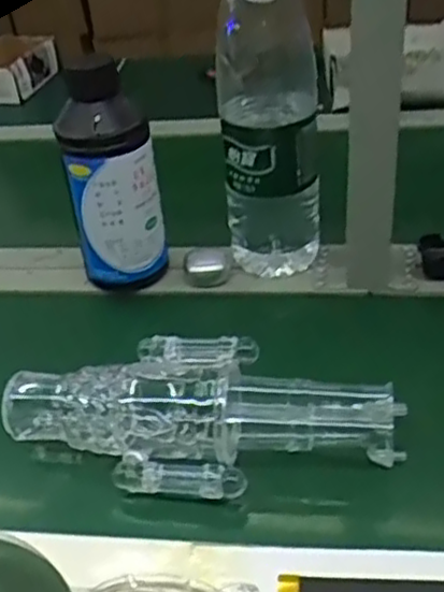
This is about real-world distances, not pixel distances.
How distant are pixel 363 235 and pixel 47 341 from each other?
1.109 ft

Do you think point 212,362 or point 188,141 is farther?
point 188,141

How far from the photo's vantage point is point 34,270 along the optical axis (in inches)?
32.67

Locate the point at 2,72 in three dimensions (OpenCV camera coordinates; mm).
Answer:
(-352, -357, 1232)

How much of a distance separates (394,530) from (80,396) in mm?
983

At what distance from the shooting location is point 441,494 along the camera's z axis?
4.398 feet

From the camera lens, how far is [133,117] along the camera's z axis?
2.261 ft

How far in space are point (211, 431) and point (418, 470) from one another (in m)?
0.902

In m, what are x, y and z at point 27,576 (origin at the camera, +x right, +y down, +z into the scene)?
(-0.089, 0.129, 0.341)

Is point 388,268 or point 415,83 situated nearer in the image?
point 388,268

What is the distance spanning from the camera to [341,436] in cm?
56.2

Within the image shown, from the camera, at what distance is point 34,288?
31.69 inches

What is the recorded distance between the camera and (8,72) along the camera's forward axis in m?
1.232

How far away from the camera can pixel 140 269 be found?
29.94 inches

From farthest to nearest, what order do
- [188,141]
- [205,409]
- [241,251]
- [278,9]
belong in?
1. [188,141]
2. [241,251]
3. [278,9]
4. [205,409]

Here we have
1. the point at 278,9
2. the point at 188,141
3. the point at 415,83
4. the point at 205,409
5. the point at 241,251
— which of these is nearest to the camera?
the point at 205,409

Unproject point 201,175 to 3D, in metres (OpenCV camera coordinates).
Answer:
(-0.026, -0.150, 0.965)

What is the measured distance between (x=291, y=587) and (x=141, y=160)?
1.331 feet

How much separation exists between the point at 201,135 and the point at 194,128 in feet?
0.163

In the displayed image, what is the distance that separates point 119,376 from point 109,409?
1.18 inches

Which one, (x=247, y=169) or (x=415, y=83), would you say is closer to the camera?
(x=247, y=169)

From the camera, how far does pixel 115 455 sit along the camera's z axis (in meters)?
0.569

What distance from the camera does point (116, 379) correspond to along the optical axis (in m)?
0.581
